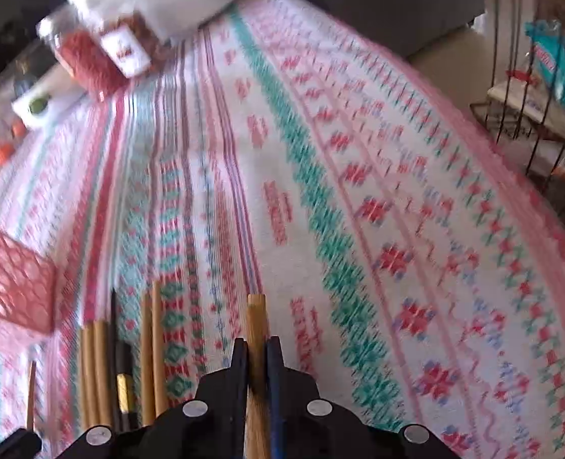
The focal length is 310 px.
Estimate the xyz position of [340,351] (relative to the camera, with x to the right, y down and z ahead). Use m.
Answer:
(0.025, 0.050, 0.121)

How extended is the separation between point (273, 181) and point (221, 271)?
6.2 cm

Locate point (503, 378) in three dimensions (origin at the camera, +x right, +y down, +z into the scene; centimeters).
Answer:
(9.3, 5.6, 9.3)

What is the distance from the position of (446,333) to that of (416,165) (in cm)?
9.0

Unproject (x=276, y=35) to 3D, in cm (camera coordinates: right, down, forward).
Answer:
(-0.1, -21.4, 29.3)

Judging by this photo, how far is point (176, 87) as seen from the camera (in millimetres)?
288

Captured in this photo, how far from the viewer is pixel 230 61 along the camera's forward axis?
28.4cm

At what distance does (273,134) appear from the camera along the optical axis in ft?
0.673

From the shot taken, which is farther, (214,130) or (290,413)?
(214,130)

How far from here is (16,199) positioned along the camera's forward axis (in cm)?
30.5

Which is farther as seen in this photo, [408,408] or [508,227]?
[508,227]

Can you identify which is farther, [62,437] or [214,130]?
[214,130]

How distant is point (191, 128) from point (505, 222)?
22.9 cm

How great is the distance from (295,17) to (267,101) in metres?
0.179

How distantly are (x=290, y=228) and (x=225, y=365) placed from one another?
77mm

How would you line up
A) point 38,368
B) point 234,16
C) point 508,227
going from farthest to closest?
1. point 234,16
2. point 38,368
3. point 508,227

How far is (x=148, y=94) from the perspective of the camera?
0.992ft

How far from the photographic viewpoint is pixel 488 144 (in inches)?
6.10

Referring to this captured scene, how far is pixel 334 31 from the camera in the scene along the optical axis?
0.268 m

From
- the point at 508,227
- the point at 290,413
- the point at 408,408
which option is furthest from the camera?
the point at 508,227

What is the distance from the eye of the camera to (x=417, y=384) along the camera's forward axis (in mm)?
105

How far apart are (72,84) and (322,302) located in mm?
442

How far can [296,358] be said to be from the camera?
0.126m
